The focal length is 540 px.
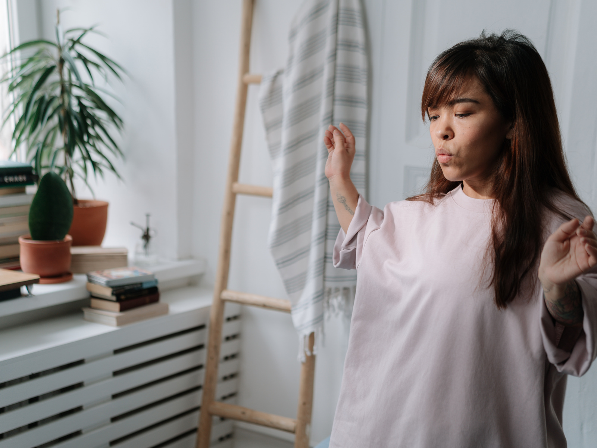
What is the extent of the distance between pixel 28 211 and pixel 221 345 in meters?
0.79

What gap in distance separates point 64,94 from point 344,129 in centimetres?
128

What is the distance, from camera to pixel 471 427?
878 mm

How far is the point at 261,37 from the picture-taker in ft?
6.03

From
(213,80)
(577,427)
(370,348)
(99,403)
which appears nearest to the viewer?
(370,348)

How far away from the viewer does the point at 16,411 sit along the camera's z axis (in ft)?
4.69

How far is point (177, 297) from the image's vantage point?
1.99 meters

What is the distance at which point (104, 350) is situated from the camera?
1.62m

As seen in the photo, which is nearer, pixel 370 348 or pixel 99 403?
pixel 370 348

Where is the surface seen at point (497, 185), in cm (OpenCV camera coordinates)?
(33, -6, 88)

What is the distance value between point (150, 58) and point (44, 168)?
555mm

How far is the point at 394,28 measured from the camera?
62.5 inches

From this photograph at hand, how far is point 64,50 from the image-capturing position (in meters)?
1.95

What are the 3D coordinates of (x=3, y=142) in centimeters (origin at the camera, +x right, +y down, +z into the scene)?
(-120, -33, 223)

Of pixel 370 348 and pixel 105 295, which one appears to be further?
pixel 105 295

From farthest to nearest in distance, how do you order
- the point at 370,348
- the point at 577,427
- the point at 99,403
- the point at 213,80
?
the point at 213,80 > the point at 99,403 > the point at 577,427 > the point at 370,348

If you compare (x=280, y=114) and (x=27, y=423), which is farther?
(x=280, y=114)

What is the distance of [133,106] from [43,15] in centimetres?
59

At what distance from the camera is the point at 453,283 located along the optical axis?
0.87 metres

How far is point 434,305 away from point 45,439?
119 centimetres

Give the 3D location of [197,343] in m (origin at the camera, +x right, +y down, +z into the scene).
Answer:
(-0.36, 0.42, 1.92)

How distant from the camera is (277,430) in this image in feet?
6.44

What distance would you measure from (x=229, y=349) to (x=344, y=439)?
1037 mm
